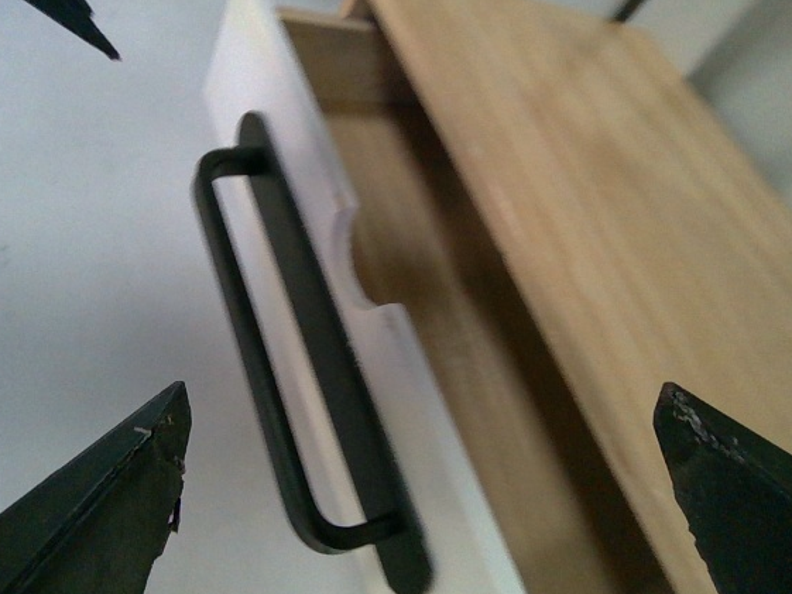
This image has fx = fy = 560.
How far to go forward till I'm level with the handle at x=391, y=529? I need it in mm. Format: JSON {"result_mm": 39}
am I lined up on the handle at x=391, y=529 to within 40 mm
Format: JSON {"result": false}
